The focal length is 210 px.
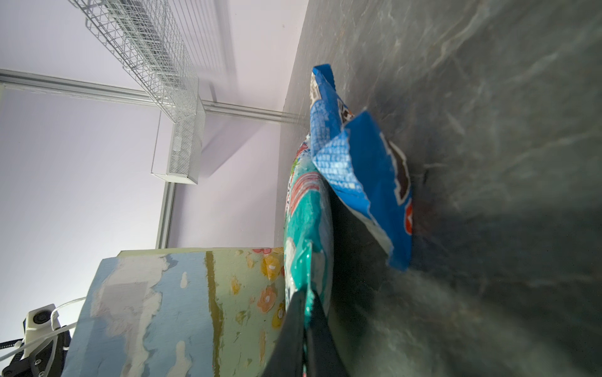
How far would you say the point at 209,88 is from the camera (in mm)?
729

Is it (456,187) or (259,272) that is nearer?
(456,187)

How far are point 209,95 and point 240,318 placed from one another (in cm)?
72.1

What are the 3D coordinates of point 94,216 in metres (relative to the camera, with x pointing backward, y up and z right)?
(-0.708, -0.105, -0.699)

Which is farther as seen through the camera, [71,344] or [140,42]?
[140,42]

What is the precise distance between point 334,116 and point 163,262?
0.29 meters

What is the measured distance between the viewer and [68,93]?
736 millimetres

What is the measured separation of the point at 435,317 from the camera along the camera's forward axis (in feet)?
0.24

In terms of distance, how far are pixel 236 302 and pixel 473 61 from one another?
32.9cm

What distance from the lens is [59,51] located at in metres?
0.61

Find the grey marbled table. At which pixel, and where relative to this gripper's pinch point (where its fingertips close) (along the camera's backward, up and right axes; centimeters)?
(489,228), offset (3.6, 3.9, 5.1)

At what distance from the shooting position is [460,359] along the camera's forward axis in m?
0.06

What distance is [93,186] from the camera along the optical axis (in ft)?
2.36

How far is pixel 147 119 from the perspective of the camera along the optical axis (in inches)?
30.84

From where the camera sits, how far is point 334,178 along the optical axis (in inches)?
3.14

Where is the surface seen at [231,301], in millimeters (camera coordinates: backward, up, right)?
(-289, -151, -97)

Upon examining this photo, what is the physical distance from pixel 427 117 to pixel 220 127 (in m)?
0.85

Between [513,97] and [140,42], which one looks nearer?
[513,97]
